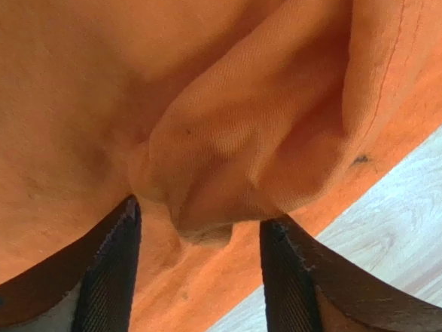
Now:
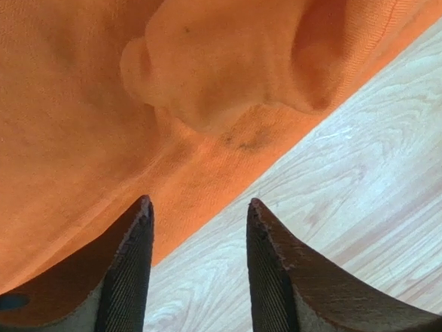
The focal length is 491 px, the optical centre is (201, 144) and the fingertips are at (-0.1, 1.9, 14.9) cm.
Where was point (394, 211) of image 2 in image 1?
[424, 271]
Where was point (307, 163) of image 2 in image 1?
[337, 237]
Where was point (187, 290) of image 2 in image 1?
out of view
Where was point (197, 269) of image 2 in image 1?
out of view
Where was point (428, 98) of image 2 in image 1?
out of view
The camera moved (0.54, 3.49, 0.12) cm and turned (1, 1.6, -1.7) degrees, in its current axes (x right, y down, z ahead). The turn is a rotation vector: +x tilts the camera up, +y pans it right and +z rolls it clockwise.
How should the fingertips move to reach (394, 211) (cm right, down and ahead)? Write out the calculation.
In image 1: (424, 271)
Lens distortion: small
Without the rotation = (424, 271) rotated by (-1, -1.6, 1.7) degrees = (405, 285)
Disparity in y = 285 − 211 = 74 px
Pixels from centre = 285 − 144 = 141 px
Depth = (focal length × move down − pixels from centre × move ahead) / disparity = (491 × 3.49 − 141 × 0.12) / 74 = (1713.59 − 16.92) / 74 = 1696.67 / 74 = 22.9 cm
Right of the camera = (x − centre x) × depth / focal length = (394 − 201) × 22.9 / 491 = 9.0 cm
Down from the camera = (y − centre y) × depth / focal length = (211 − 144) × 22.9 / 491 = 3.1 cm
Offset = (right, down, depth) − fingertips = (9.0, 3.1, 22.9) − (-0.1, 1.9, 14.9) = (9.1, 1.2, 8.0) cm
Between the fingers? no
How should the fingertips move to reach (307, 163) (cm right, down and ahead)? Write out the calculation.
In image 1: (337, 237)
Lens distortion: small
Without the rotation = (337, 237) rotated by (-1, -1.6, 1.7) degrees = (320, 249)
Disparity in y = 249 − 163 = 86 px
Pixels from centre = 249 − 144 = 105 px
Depth = (focal length × move down − pixels from centre × move ahead) / disparity = (491 × 3.49 − 105 × 0.12) / 86 = (1713.59 − 12.6) / 86 = 1700.99 / 86 = 19.8 cm
Right of the camera = (x − centre x) × depth / focal length = (307 − 201) × 19.8 / 491 = 4.3 cm
Down from the camera = (y − centre y) × depth / focal length = (163 − 144) × 19.8 / 491 = 0.8 cm
Offset = (right, down, depth) − fingertips = (4.3, 0.8, 19.8) − (-0.1, 1.9, 14.9) = (4.4, -1.1, 4.9) cm
Between the fingers? no
